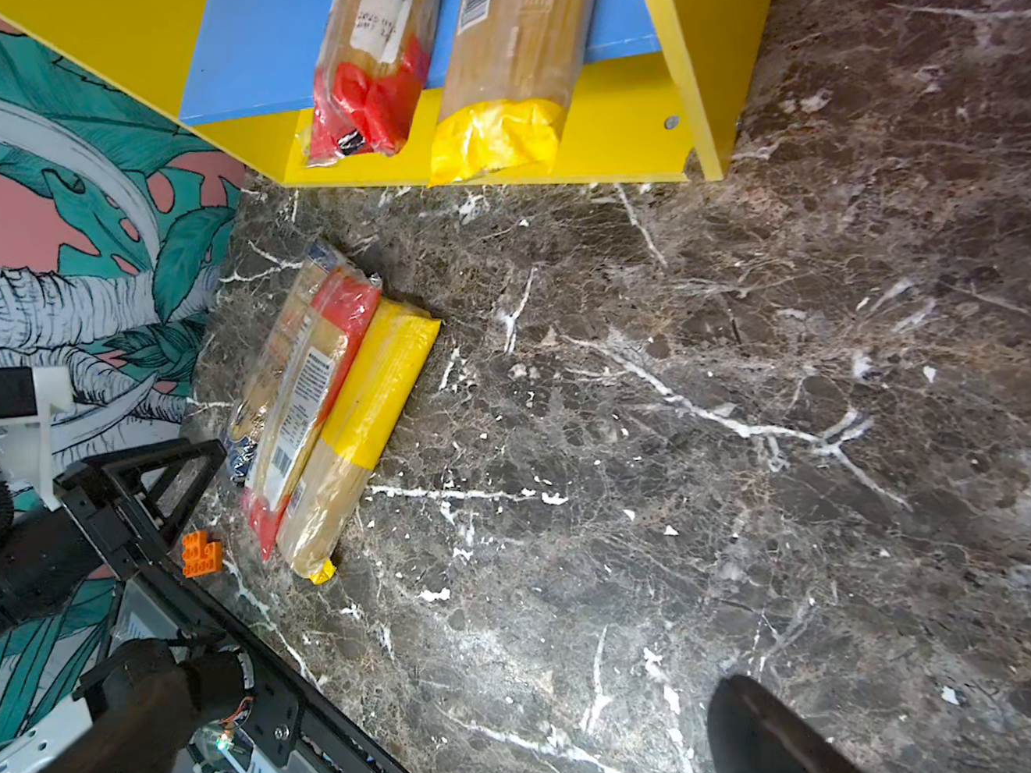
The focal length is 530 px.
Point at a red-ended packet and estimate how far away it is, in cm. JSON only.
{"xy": [344, 304], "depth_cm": 50.1}
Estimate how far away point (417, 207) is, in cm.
53.2
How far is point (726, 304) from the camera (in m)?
0.356
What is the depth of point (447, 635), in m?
0.443
